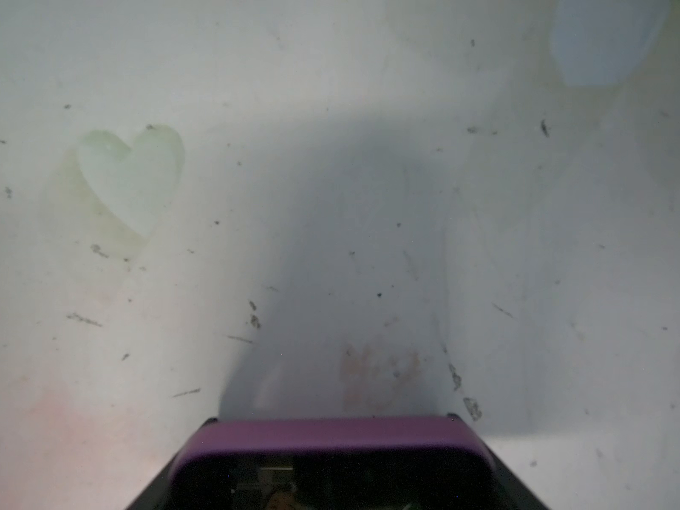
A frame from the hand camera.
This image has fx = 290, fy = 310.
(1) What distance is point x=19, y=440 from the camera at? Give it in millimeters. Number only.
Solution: 88
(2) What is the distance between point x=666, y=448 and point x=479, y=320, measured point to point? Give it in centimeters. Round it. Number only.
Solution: 8
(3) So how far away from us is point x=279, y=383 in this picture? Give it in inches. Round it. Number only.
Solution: 4
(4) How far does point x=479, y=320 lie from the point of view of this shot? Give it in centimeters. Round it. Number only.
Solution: 10
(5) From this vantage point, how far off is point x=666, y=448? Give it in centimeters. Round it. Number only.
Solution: 11
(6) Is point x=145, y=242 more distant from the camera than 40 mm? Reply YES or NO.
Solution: YES.
